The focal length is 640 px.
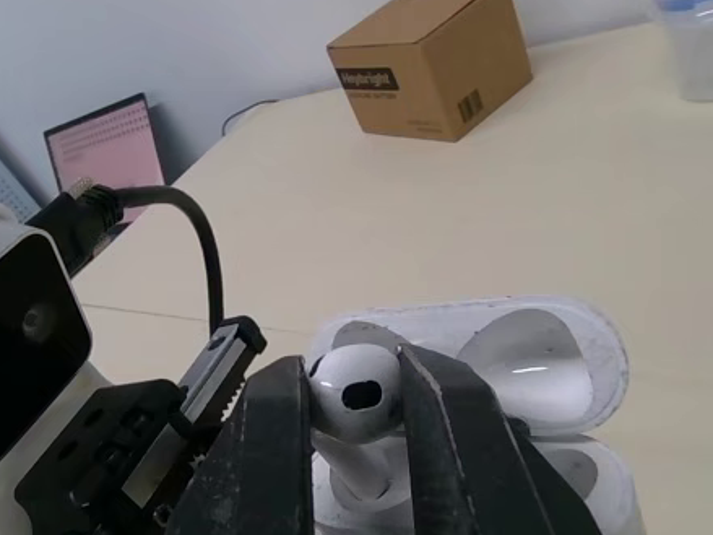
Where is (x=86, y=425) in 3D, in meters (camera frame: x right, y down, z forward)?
(-0.068, 0.039, 0.152)

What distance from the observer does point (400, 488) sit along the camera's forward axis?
10.6cm

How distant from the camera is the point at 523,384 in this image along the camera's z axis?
0.338 feet

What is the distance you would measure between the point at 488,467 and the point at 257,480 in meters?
0.024

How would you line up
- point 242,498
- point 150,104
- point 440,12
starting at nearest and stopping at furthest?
1. point 242,498
2. point 440,12
3. point 150,104

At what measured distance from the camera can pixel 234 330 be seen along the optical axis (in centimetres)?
18.0

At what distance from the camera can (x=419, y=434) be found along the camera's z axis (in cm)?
8.2

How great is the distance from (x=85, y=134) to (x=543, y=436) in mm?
1126

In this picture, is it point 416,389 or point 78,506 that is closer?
point 416,389

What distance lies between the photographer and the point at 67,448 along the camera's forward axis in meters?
0.148

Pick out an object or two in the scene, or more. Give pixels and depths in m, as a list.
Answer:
- earbud (350, 400): 0.093 m

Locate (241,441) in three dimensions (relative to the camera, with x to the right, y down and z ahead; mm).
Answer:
(-13, 20, 71)

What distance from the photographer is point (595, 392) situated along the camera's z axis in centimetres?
10.2

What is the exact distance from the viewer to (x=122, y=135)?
1.026 m

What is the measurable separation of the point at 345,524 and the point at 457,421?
47mm

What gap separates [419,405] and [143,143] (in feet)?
3.306

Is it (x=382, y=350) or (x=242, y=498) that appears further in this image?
(x=382, y=350)

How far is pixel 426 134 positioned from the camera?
0.606m
